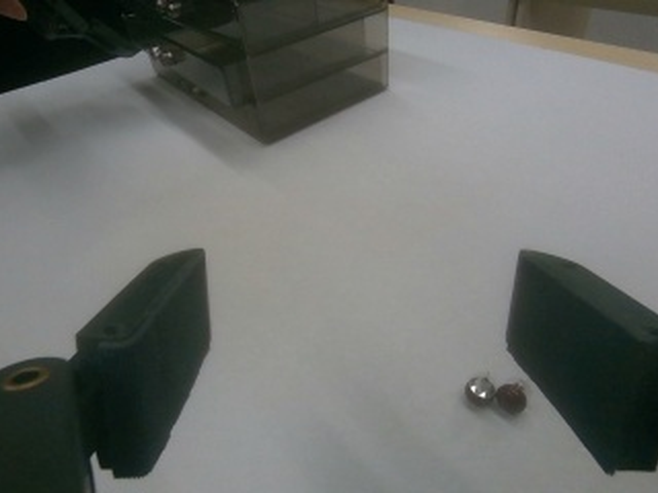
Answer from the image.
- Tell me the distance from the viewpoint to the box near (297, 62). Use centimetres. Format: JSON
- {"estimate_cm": 32.9}
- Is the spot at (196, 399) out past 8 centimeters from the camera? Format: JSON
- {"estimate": true}
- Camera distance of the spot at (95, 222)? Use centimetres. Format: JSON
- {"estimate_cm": 29.8}
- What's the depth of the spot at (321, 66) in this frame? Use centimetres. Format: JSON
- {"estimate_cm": 34.4}
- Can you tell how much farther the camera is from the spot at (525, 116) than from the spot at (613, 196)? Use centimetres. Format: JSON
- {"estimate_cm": 7.7}
